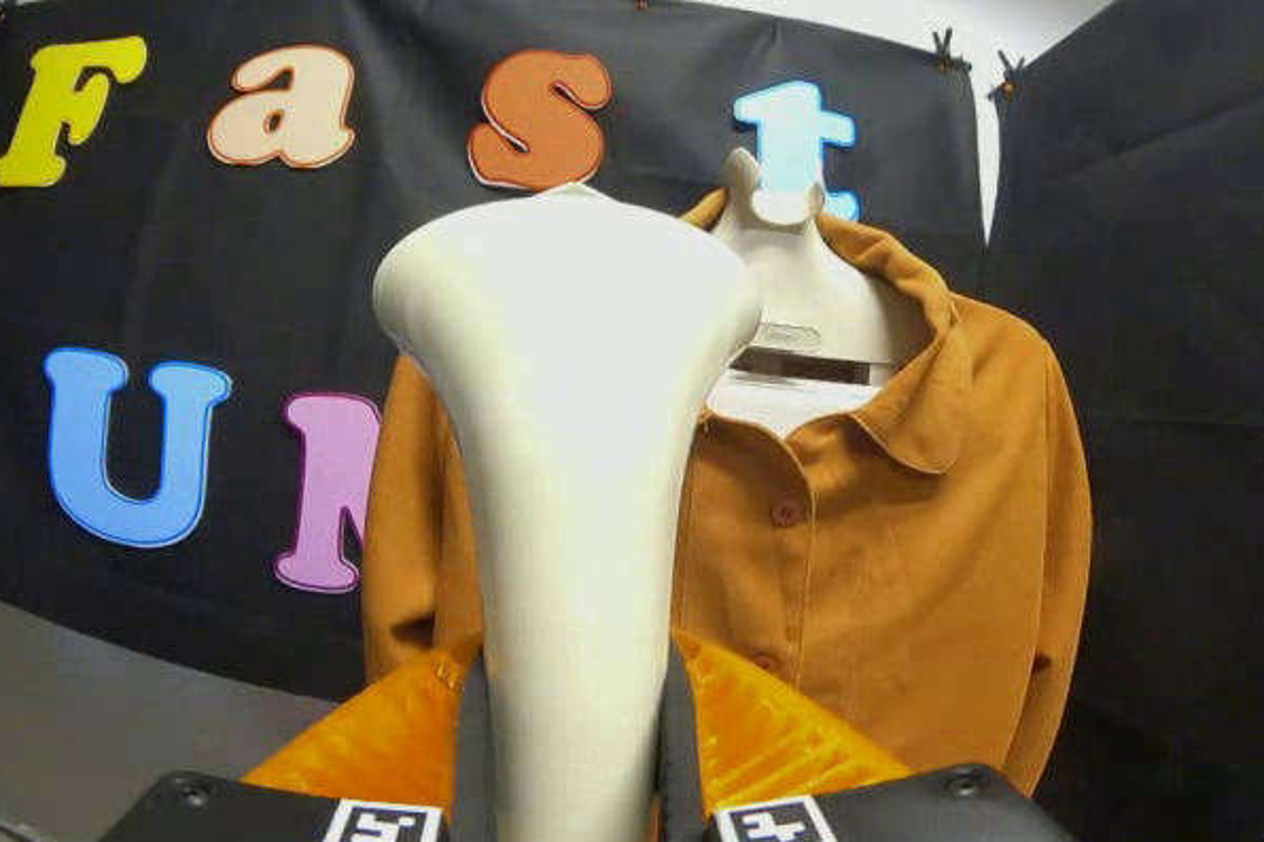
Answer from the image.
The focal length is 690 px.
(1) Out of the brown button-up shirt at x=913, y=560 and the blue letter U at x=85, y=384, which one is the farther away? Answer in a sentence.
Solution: The blue letter U lies farther out.
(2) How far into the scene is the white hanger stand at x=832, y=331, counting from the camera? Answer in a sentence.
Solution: I'd say 371 millimeters.
